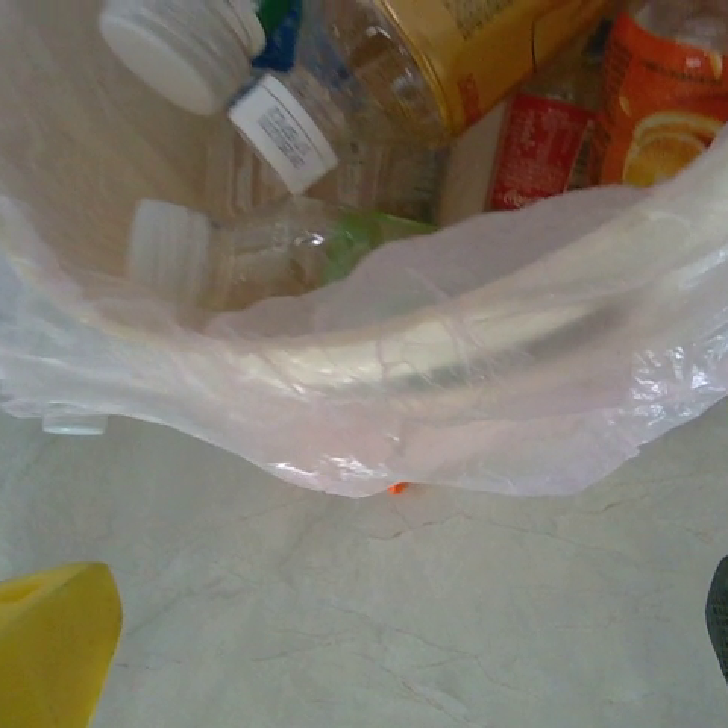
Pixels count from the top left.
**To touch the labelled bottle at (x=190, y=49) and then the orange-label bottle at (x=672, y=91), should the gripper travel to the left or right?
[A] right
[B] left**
[A]

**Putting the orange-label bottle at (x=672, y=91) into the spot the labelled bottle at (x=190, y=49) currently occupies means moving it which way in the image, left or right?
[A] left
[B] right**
[A]

